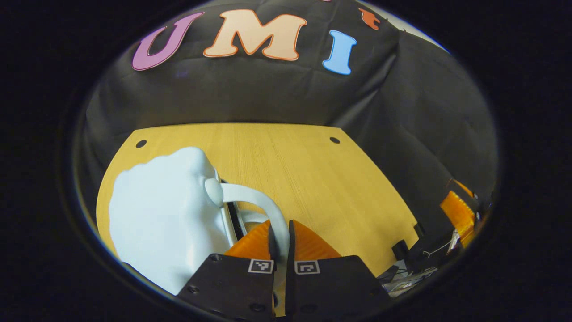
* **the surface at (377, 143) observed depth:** 29.4 inches.
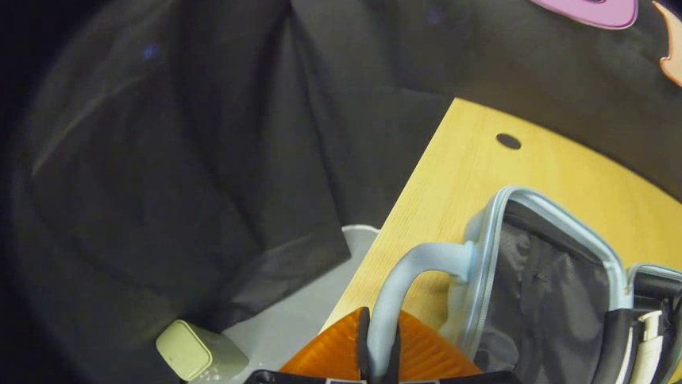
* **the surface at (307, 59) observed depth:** 20.3 inches.
